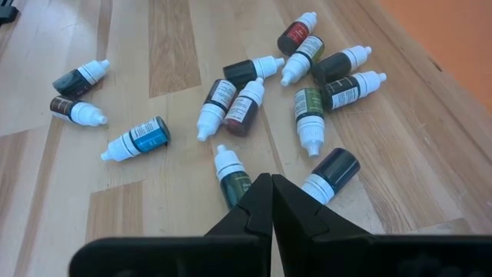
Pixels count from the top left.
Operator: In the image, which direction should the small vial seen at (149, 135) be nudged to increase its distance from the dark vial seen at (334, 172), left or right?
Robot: left
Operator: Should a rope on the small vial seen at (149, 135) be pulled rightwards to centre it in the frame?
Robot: yes
